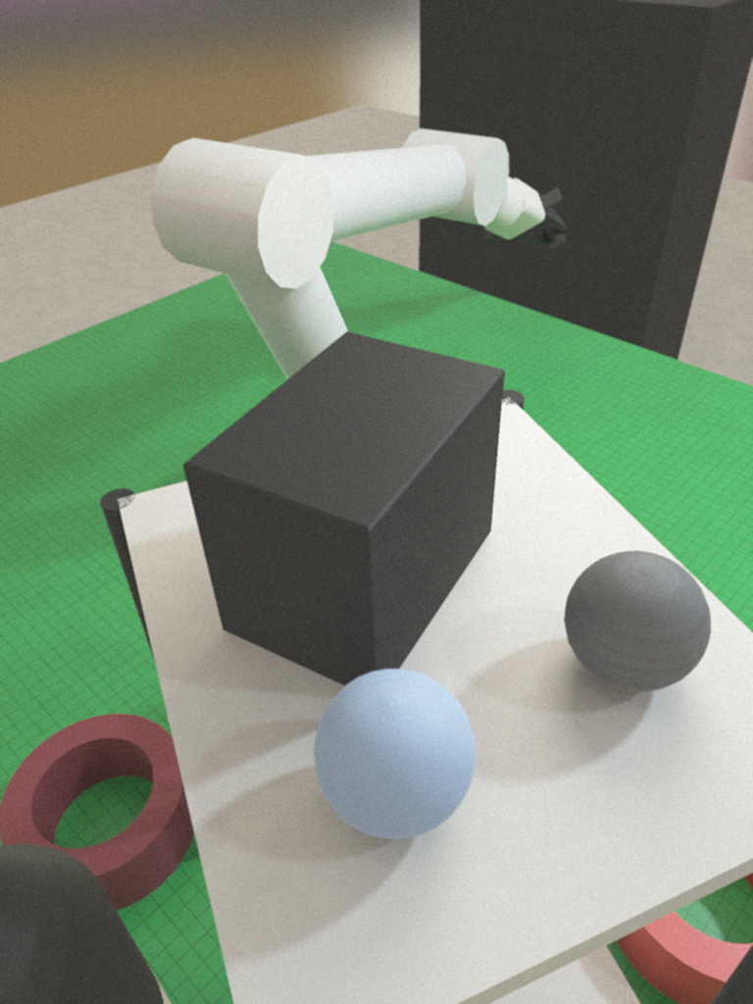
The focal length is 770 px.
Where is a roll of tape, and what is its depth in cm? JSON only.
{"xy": [90, 765], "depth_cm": 53.2}
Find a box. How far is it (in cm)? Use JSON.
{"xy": [350, 503], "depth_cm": 20.2}
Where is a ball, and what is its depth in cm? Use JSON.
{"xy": [637, 621], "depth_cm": 21.5}
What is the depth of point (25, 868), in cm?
23.8
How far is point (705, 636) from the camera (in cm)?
22.1
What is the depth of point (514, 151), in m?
2.046
